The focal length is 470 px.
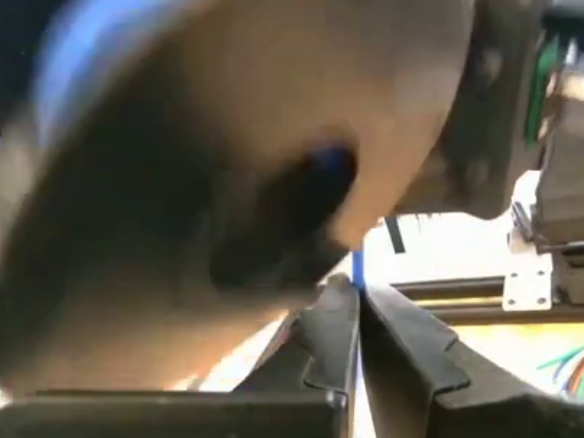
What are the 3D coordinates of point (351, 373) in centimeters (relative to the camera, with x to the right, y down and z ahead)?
(0.8, 2.2, 6.5)

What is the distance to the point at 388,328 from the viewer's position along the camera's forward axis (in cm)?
7.8

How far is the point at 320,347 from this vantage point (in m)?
0.071

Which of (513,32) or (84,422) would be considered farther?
(513,32)

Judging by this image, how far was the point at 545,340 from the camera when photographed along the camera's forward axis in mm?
439

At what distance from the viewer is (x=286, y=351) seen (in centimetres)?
6.9

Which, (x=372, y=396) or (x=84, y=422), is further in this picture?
(x=372, y=396)

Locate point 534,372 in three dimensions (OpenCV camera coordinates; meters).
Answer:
(0.219, 0.139, 0.412)

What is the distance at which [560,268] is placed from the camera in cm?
46.7

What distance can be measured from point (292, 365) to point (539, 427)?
3.6 cm

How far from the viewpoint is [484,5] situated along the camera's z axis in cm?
9.5

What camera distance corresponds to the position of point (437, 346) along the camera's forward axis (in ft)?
0.230

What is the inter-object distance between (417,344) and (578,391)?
1.310 feet

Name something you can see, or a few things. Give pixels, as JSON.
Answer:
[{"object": "spool", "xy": [201, 151]}, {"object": "single thin blue strand", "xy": [359, 263]}]

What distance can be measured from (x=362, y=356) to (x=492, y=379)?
0.114 feet

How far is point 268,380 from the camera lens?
2.42 inches

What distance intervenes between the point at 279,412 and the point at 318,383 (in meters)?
0.027
